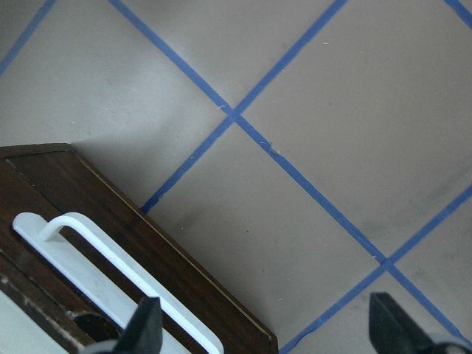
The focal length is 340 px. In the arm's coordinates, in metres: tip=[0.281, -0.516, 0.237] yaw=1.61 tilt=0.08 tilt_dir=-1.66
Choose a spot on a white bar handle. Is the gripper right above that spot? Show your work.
White bar handle: pixel (26, 223)
Where the gripper would land: (266, 208)
Error right in the image ~ -0.173 m
Error up in the image ~ 0.020 m (measured in the arm's xy plane; from this camera angle, the point appears below the landing spot)
Image right, in the arm's axes = (cos(yaw), sin(yaw)) = (cos(1.61), sin(1.61)) = (-0.039, 0.999)
Image up, in the arm's axes = (-sin(yaw), cos(yaw)) = (-0.999, -0.039)
Move = error right * image right + error up * image up = -0.173 * (-0.039, 0.999) + 0.020 * (-0.999, -0.039) = (-0.013, -0.174) m
Goal = tip + move = (0.281, -0.516) + (-0.013, -0.174) = (0.268, -0.690) m
Length of the move = sqrt((-0.013)**2 + (-0.174)**2) = 0.174 m
Lined up (within 0.02 m)? 0.174 >= 0.02, so no
